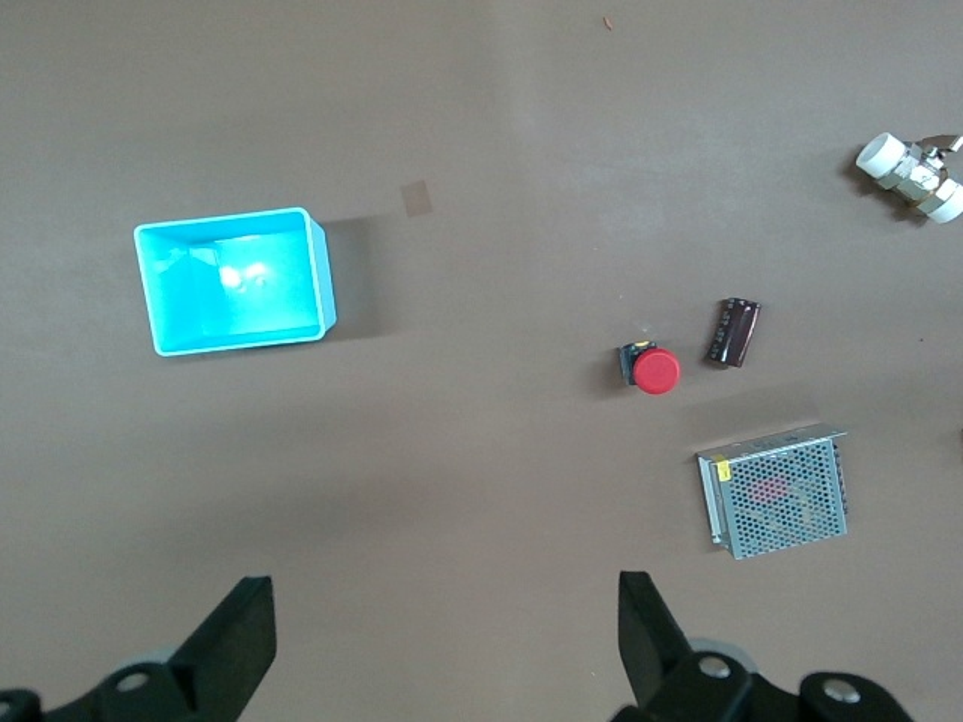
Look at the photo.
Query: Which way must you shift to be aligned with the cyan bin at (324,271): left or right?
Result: Left, as far as I can tell.
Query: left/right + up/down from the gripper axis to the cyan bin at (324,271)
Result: It's 132mm to the left and 116mm up in the gripper's frame.
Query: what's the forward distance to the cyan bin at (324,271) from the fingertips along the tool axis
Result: Approximately 358mm.
